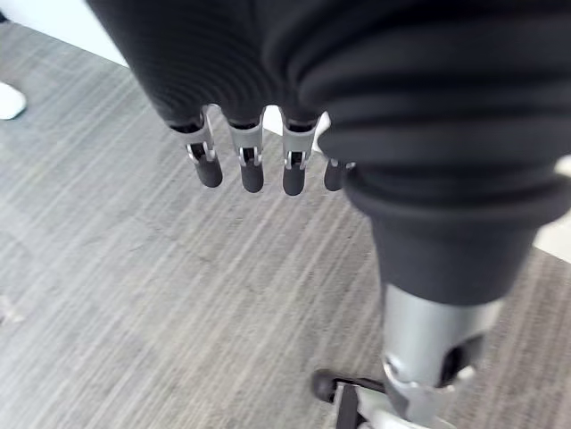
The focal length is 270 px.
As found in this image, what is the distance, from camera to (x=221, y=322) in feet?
1.941

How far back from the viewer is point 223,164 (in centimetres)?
74.4

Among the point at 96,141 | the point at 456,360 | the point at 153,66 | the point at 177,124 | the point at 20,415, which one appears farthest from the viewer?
the point at 96,141

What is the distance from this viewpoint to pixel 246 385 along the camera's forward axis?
1.786ft

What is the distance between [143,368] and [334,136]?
0.665 meters

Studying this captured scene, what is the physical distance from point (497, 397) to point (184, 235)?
29.27 inches

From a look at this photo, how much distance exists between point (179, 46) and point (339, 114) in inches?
1.53

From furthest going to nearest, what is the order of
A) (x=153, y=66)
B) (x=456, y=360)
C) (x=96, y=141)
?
(x=96, y=141)
(x=456, y=360)
(x=153, y=66)

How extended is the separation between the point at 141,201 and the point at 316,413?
0.635m

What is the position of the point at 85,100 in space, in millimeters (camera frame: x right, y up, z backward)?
(-647, 378, -832)

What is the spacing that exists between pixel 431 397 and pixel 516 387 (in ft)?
1.705

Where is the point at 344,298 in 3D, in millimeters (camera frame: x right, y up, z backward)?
(110, -165, -596)

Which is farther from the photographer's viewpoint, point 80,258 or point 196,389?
point 80,258

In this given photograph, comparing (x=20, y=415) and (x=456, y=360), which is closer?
(x=456, y=360)

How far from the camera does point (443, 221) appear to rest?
0.231ft

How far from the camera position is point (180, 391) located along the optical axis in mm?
543

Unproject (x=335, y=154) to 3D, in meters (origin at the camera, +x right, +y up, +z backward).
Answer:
(0.011, 0.018, -0.070)

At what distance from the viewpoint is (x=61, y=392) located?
53.5 centimetres

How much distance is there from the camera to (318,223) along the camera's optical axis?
66.8cm

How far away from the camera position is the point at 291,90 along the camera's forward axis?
72 mm

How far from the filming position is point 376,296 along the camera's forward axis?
594 millimetres

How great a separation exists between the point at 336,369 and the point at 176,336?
0.346 meters

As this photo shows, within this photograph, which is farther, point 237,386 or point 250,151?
point 237,386
